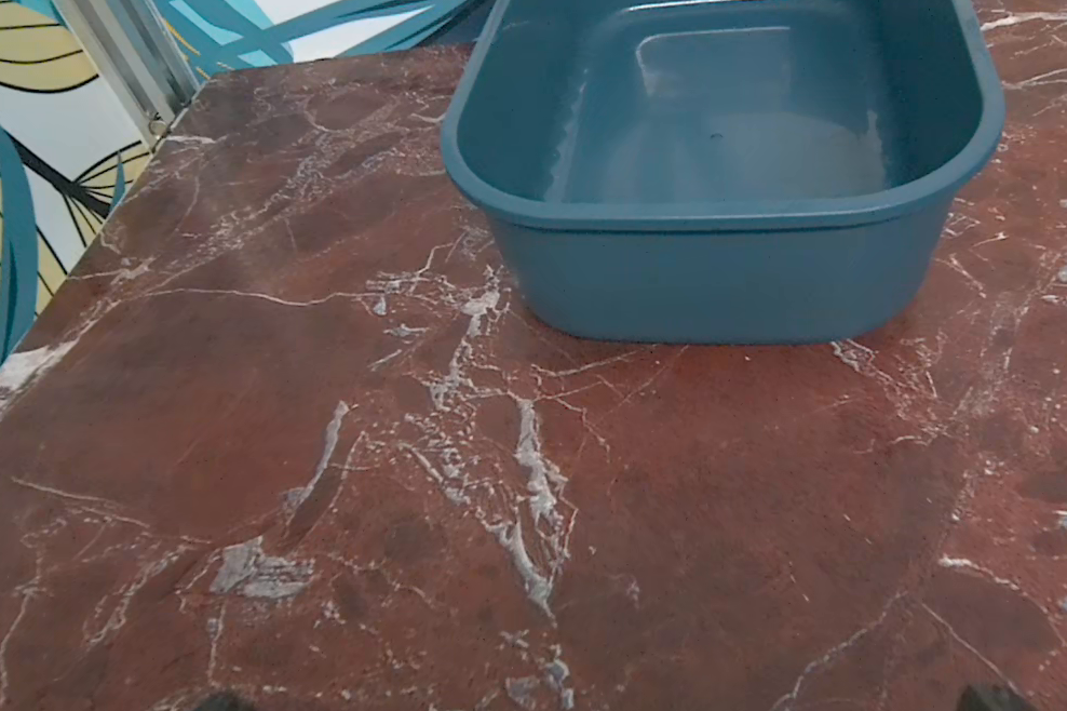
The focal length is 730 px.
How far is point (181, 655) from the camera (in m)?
0.20
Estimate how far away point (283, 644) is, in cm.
19.7
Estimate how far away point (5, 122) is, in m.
0.37
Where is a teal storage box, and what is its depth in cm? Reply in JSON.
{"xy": [726, 118], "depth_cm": 32.9}
